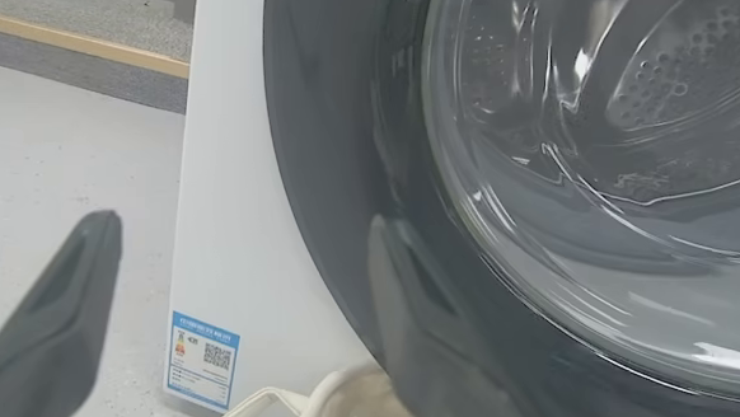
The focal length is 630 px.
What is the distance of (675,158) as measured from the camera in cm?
42.3

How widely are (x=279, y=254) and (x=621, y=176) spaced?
0.237m

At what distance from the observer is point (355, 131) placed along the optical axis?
387 millimetres

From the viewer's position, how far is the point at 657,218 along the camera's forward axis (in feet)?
1.454

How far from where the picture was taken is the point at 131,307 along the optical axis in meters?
0.690

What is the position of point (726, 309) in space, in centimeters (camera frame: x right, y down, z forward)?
(22.9, 6.5, 45.1)

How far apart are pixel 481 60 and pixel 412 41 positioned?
0.045m

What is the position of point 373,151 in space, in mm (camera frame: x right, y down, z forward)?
(1, -35, 394)

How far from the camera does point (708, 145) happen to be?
417mm

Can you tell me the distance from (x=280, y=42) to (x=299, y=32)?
0.013 m

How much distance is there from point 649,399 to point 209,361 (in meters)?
0.335

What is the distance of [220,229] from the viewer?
46.5 centimetres

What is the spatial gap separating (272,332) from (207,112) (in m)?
0.195

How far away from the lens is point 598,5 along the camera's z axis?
379 mm

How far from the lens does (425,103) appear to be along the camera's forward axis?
403 mm

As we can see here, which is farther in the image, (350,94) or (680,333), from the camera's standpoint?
(680,333)

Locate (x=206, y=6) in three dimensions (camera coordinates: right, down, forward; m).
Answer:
(-0.102, -0.127, 0.376)

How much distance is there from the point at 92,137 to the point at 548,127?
0.787 meters

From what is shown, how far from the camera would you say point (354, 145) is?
390 millimetres
